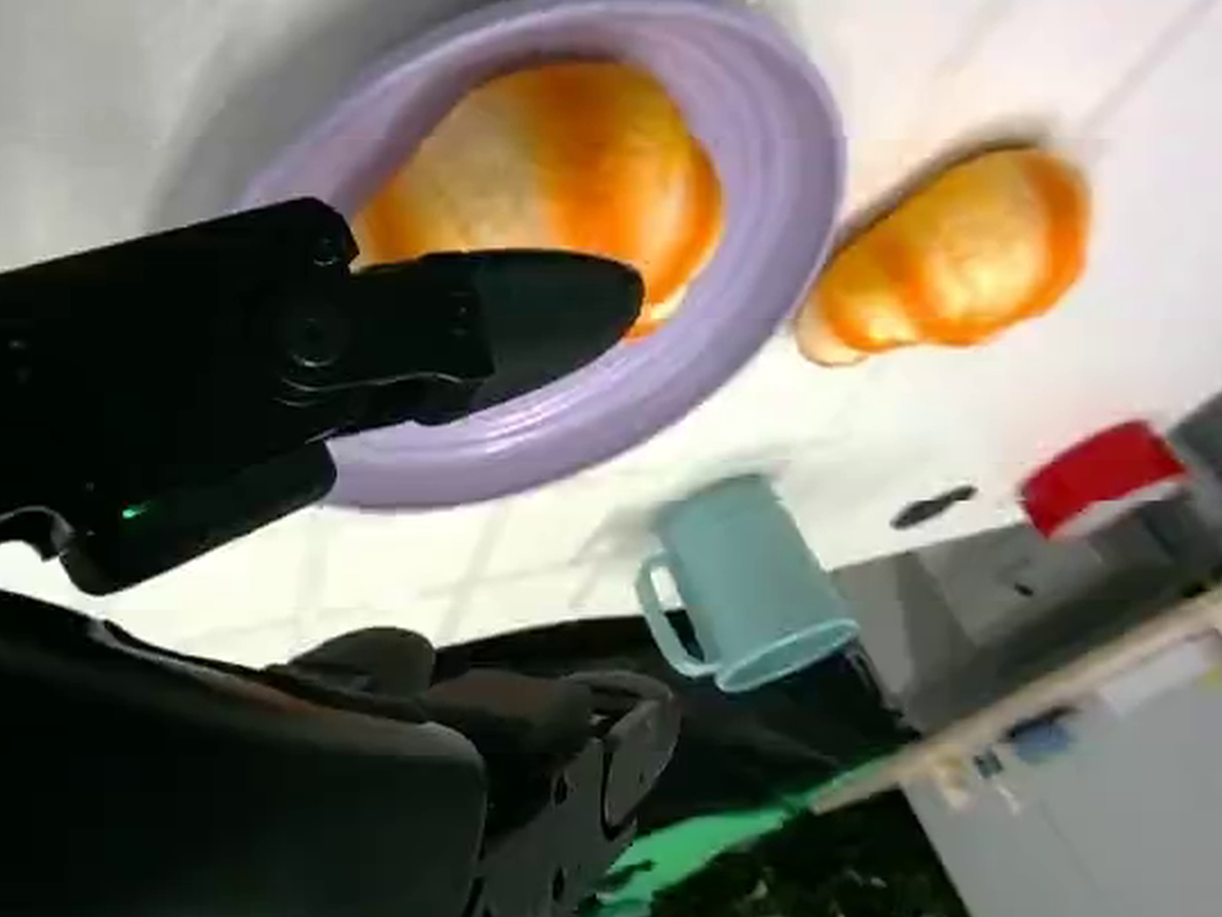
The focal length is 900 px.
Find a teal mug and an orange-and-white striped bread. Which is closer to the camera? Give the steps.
Teal mug: at (745, 588), depth ≈ 44.2 cm
Orange-and-white striped bread: at (563, 176), depth ≈ 19.8 cm
Comparison: 19.8 < 44.2
Answer: orange-and-white striped bread
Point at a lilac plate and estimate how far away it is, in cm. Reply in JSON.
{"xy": [779, 244], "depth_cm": 28.2}
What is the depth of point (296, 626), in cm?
45.0
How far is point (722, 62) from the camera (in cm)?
21.2
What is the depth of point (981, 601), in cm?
205.9
